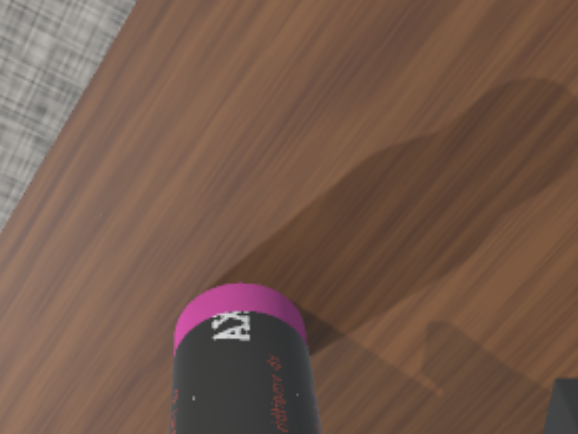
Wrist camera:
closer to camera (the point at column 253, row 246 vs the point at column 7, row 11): point at column 7, row 11
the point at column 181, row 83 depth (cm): 24
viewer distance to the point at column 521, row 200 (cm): 26
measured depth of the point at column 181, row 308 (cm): 27
